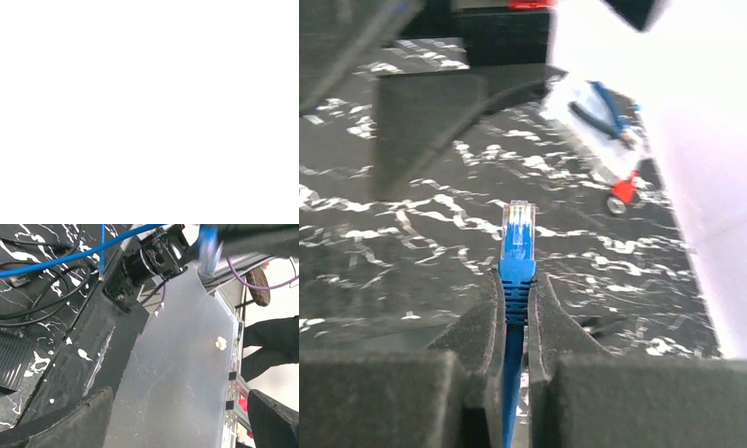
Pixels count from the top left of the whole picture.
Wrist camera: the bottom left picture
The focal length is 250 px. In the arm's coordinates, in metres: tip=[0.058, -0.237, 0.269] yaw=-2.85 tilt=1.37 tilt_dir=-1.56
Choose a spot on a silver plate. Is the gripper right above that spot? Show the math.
Silver plate: pixel (173, 367)
Where the gripper would land: (0, 421)
Gap right in the image ≈ 0.324 m
Gap up in the image ≈ 0.160 m
Image right, in the arm's axes = (cos(yaw), sin(yaw)) = (cos(-2.85), sin(-2.85)) = (-0.958, -0.287)
Image up, in the arm's axes = (-sin(yaw), cos(yaw)) = (0.287, -0.958)
Move = gap right × image right + gap up × image up = 0.324 × (-0.958, -0.287) + 0.160 × (0.287, -0.958) = (-0.264, -0.246) m
Goal = tip + move = (0.058, -0.237) + (-0.264, -0.246) = (-0.206, -0.483) m
Length of the move = √((-0.264)² + (-0.246)²) = 0.361 m
Lined up (within 0.02 m)? 0.361 ≥ 0.02, so no
